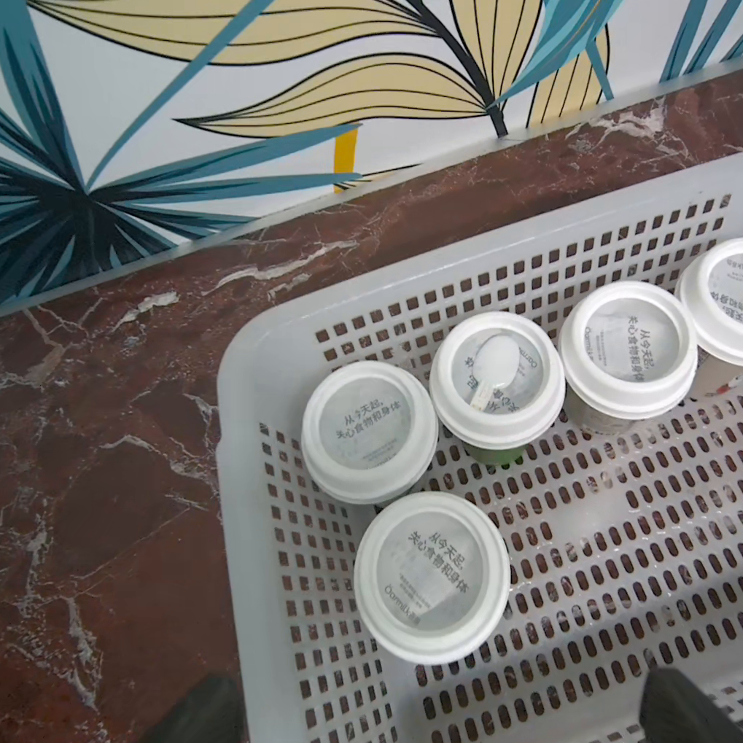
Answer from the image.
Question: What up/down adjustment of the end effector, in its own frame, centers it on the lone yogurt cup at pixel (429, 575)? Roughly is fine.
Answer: Down by 3 in.

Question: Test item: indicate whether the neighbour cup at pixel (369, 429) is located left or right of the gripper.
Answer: Left.

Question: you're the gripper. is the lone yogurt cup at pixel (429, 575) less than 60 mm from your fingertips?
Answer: No.

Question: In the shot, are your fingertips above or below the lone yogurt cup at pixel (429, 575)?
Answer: Below.

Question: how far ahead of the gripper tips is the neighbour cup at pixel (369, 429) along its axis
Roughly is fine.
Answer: 6 in.

